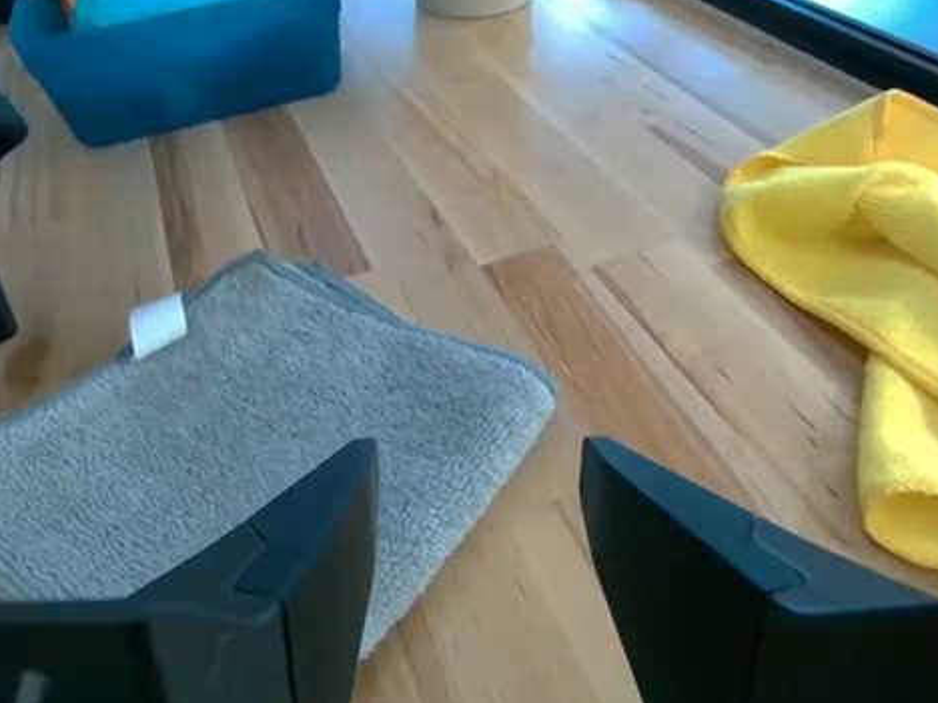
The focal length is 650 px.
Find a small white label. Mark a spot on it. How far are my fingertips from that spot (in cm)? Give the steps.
Where the fingertips would meet: at (486, 465), depth ≈ 10.9 cm
Small white label: at (159, 325), depth ≈ 25.4 cm
Ahead = object depth − fingertip depth = 25.4 − 10.9 = 14.5 cm
Right of the fingertips ≈ -11.4 cm
Down from the fingertips ≈ -3.0 cm
Straight-line distance = √(ahead² + right² + down²) = √(14.5² + (-11.4)² + (-3.0)²) = 18.7 cm
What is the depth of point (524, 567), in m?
0.198
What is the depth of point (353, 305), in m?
0.262
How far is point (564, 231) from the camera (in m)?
0.306
